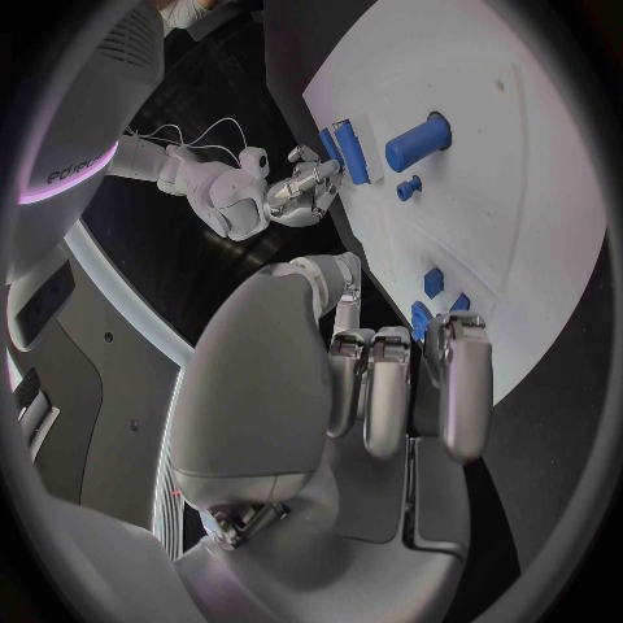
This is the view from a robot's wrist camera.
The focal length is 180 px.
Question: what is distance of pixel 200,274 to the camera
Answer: around 1.093 m

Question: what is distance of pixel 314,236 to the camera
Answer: around 1.069 m

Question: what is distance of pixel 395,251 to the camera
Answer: around 0.236 m

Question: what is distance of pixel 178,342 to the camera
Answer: around 1.348 m

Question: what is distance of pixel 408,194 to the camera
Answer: around 0.113 m

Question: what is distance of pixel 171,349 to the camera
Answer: around 1.279 m

